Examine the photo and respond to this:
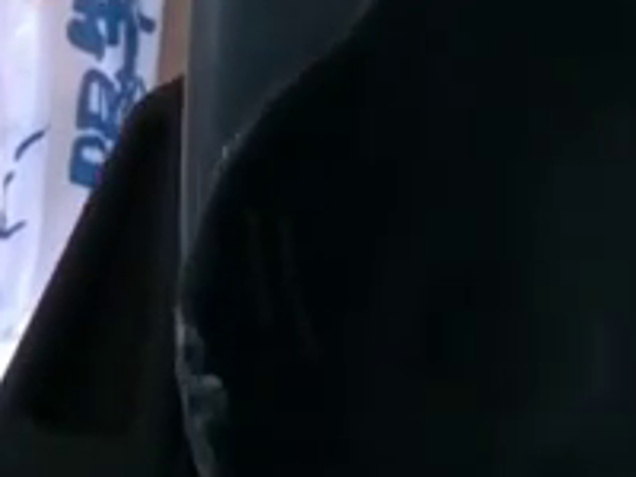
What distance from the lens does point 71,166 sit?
0.27m

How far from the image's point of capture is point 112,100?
0.871 ft

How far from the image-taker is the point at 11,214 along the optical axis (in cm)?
25.6

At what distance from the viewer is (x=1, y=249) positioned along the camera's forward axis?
0.846ft
